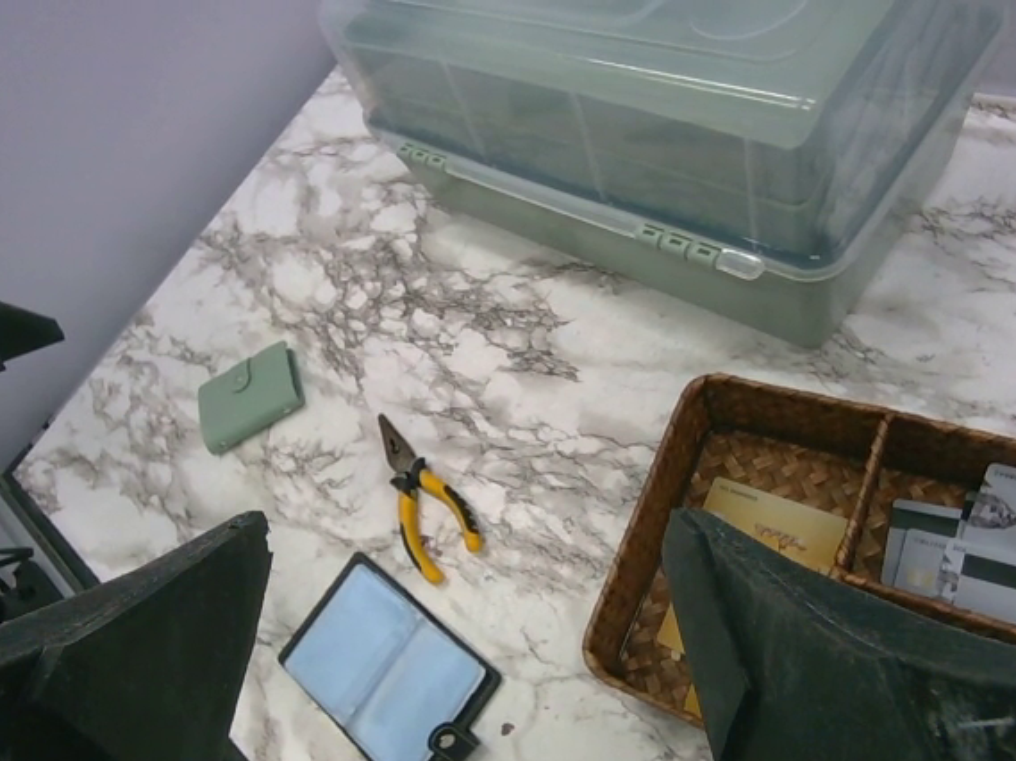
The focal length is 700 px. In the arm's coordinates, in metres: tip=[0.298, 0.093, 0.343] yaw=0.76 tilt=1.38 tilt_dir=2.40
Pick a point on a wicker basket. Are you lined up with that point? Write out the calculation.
Wicker basket: pixel (840, 456)
Where the gripper would land if lowered vertically: (693, 707)
Error right in the picture ~ 0.113 m
Error up in the picture ~ 0.142 m
Picture right, in the arm's axes = (cos(yaw), sin(yaw)) = (cos(0.76), sin(0.76)) = (0.725, 0.689)
Picture up, in the arm's axes = (-sin(yaw), cos(yaw)) = (-0.689, 0.725)
Move = error right * picture right + error up * picture up = 0.113 * (0.725, 0.689) + 0.142 * (-0.689, 0.725) = (-0.016, 0.181) m
Target = tip + move = (0.298, 0.093) + (-0.016, 0.181) = (0.282, 0.274) m
Distance to move = sqrt((-0.016)**2 + 0.181**2) = 0.182 m
Lined up (within 0.02 m)? 0.182 >= 0.02, so no
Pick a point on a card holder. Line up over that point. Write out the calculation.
Card holder: pixel (379, 665)
Where the gripper would land if lowered vertically: (693, 707)
Error right in the picture ~ -0.216 m
Error up in the picture ~ 0.041 m
Picture right, in the arm's axes = (cos(yaw), sin(yaw)) = (cos(0.76), sin(0.76)) = (0.725, 0.689)
Picture up, in the arm's axes = (-sin(yaw), cos(yaw)) = (-0.689, 0.725)
Move = error right * picture right + error up * picture up = -0.216 * (0.725, 0.689) + 0.041 * (-0.689, 0.725) = (-0.185, -0.119) m
Target = tip + move = (0.298, 0.093) + (-0.185, -0.119) = (0.113, -0.026) m
Distance to move = sqrt((-0.185)**2 + (-0.119)**2) = 0.220 m
Lined up before moving (within 0.02 m)? 0.220 >= 0.02, so no
